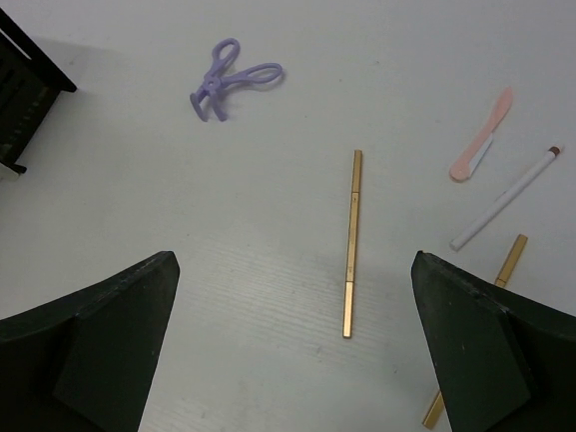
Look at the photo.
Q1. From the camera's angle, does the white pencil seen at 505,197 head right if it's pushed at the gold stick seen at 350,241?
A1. no

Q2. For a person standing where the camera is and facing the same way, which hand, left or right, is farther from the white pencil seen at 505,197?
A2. left

